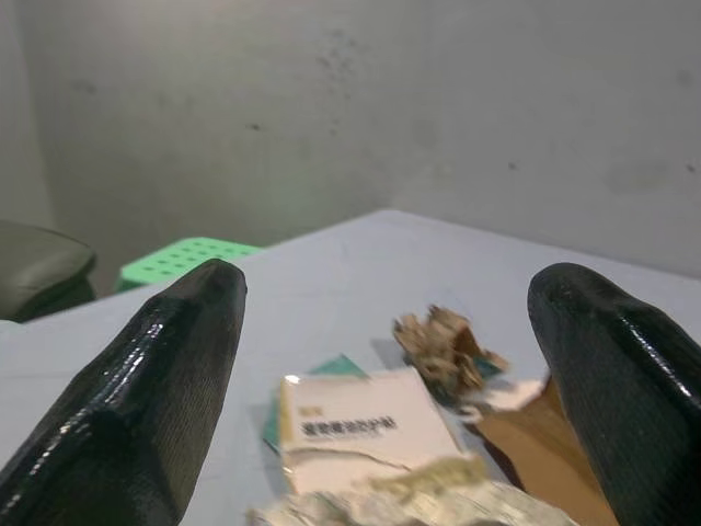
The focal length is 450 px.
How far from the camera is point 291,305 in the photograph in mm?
430

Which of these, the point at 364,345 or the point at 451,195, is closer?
the point at 364,345

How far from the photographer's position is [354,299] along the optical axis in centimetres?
45.4

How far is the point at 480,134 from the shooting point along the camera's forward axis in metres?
0.825

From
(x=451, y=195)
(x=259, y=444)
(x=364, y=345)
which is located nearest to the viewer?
(x=259, y=444)

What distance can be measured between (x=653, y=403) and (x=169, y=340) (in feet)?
0.232

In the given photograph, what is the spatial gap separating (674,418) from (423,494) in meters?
0.168

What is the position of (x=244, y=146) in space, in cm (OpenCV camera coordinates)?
(-24.0, -25.3, 99.4)

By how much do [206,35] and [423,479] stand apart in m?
1.024

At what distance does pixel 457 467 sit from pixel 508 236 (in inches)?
27.18

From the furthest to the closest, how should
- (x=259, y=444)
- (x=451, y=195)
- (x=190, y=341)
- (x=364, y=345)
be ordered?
1. (x=451, y=195)
2. (x=364, y=345)
3. (x=259, y=444)
4. (x=190, y=341)

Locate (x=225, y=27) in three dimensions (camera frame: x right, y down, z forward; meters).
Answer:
(-0.270, -0.491, 0.938)

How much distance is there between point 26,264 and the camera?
2.825 feet

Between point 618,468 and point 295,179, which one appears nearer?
point 618,468

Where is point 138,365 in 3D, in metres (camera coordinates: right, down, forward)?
(-0.029, 0.015, 0.061)

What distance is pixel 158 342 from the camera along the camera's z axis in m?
0.065

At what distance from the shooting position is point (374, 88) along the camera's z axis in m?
0.848

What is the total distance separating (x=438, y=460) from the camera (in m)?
0.215

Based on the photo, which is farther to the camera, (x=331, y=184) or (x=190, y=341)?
(x=331, y=184)

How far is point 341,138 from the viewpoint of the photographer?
0.888 m

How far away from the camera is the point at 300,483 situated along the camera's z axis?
22.3cm

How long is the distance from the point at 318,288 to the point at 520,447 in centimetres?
26.7

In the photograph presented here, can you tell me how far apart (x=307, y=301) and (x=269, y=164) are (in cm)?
60.3
